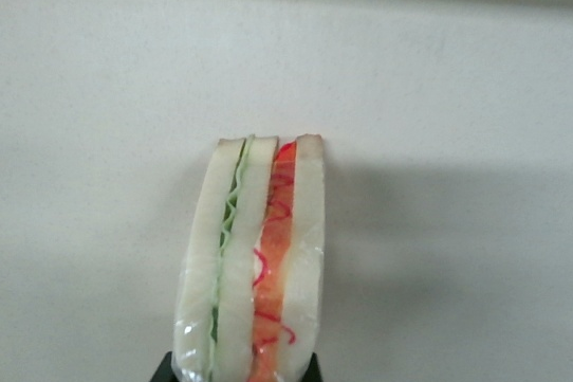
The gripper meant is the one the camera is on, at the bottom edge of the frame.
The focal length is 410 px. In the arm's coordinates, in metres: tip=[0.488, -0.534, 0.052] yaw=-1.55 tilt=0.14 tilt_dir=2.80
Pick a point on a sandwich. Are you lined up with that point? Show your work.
Sandwich: at (252, 299)
Spot straight below the gripper: (243, 371)
Error right in the image ≈ 0.007 m
Error up in the image ≈ 0.040 m
Image right, in the arm's axes = (cos(yaw), sin(yaw)) = (cos(-1.55), sin(-1.55)) = (0.021, -1.000)
Image up, in the arm's axes = (-sin(yaw), cos(yaw)) = (1.000, 0.021)
Move = error right · image right + error up · image up = 0.007 · (0.021, -1.000) + 0.040 · (1.000, 0.021) = (0.040, -0.006) m
Target = tip + move = (0.488, -0.534) + (0.040, -0.006) = (0.528, -0.540) m
Distance to move = √(0.040² + (-0.006)²) = 0.040 m
Lined up (within 0.02 m)? 0.040 ≥ 0.02, so no
